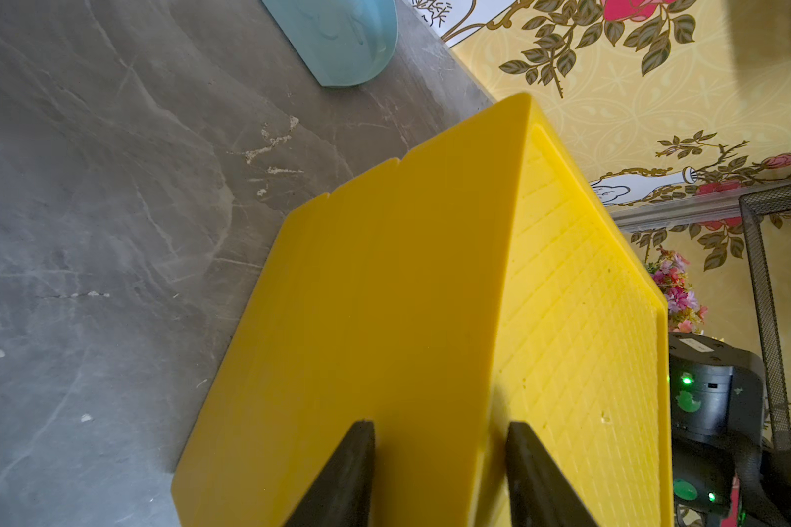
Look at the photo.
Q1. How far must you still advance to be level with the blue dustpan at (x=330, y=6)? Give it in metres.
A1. 0.321 m.

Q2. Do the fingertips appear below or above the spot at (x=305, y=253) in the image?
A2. The fingertips appear below the spot at (x=305, y=253) in the image.

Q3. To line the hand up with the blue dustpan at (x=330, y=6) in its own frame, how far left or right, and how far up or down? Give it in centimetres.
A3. Go 9.8 cm left and 14.3 cm up.

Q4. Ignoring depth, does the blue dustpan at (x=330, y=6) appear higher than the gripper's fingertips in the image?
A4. Yes.

